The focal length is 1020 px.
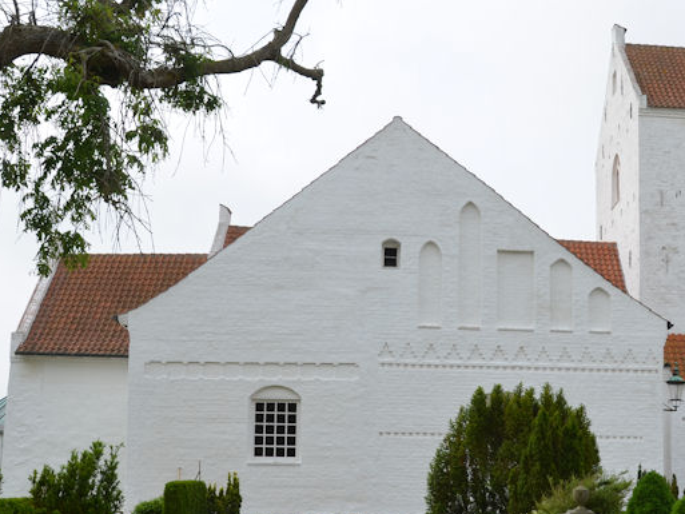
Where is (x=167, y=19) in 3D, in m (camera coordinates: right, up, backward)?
(-1.58, 2.16, -9.65)

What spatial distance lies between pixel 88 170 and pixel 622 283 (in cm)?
2419

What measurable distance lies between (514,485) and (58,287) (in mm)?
15409

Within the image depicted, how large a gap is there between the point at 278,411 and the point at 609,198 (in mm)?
17286

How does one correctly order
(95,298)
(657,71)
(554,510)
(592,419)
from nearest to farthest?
(554,510), (592,419), (95,298), (657,71)

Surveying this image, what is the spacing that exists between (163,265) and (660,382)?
540 inches

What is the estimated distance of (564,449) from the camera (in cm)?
1554

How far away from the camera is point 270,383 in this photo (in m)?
22.2

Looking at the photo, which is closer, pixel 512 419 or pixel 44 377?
pixel 512 419

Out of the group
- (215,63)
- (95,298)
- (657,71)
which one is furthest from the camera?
(657,71)

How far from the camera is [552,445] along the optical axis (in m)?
15.5

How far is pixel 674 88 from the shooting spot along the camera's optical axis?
31.5m

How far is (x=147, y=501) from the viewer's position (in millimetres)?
21171

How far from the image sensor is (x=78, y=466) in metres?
12.3

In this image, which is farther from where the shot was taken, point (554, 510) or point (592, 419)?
point (592, 419)

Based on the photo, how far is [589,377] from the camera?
21.9m

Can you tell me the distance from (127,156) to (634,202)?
24.2 meters

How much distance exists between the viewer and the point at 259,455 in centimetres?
2225

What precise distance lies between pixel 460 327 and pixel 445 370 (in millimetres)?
991

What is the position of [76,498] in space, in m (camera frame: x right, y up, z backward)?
(-3.05, -2.80, -12.07)

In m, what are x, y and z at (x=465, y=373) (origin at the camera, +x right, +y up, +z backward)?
(2.68, -2.54, -22.12)

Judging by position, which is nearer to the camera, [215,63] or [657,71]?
[215,63]

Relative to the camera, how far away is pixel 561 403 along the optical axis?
16526 mm
